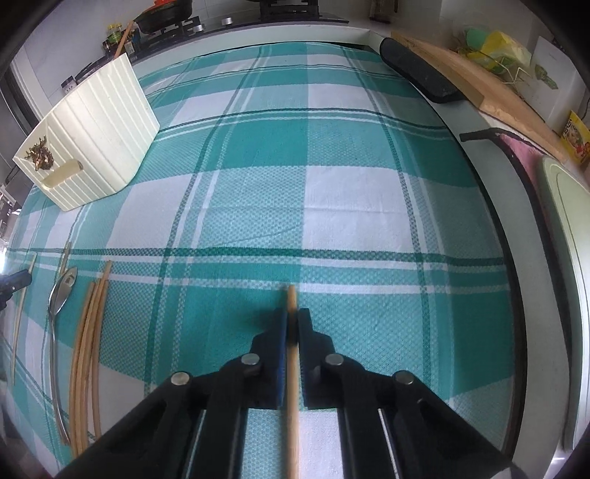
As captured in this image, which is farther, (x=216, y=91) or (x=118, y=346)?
(x=216, y=91)

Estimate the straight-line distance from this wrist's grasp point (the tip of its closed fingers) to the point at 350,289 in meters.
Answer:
0.038

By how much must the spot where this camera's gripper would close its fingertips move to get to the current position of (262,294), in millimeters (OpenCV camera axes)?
(-18, -12, 4)

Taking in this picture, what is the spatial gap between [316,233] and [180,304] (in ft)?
0.332

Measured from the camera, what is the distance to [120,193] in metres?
0.184

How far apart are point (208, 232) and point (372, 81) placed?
0.317 meters

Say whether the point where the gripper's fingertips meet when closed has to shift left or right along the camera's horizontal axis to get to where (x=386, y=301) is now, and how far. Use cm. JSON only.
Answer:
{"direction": "right", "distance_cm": 5.7}

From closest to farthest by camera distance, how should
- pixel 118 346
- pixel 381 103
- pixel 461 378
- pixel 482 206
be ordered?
1. pixel 461 378
2. pixel 118 346
3. pixel 482 206
4. pixel 381 103

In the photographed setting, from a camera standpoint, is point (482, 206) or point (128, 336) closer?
point (128, 336)

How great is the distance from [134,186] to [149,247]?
3.48 inches

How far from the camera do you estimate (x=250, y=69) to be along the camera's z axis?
286 millimetres

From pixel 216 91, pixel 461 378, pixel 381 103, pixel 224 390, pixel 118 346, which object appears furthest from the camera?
pixel 216 91

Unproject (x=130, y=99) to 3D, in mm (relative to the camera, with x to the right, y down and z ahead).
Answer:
(-172, -166, 153)

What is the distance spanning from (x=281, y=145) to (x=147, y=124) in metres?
0.172

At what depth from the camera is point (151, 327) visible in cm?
12.8

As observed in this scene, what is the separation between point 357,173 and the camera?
0.549 feet

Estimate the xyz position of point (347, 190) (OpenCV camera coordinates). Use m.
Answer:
(0.043, -0.048, 0.161)

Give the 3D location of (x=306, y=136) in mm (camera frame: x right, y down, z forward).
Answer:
(15, -110, 190)

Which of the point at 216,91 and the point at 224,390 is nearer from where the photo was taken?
the point at 224,390

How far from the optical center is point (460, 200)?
0.504 ft

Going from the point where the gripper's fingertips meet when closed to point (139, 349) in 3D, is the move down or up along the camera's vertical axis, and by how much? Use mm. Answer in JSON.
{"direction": "down", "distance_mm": 29}

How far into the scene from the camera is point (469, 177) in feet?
0.540

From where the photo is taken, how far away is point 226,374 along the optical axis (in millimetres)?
69

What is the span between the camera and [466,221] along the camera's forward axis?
0.477 ft

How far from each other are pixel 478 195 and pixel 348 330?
18.0cm

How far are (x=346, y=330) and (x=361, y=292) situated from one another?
0.083 ft

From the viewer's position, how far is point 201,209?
16.4 cm
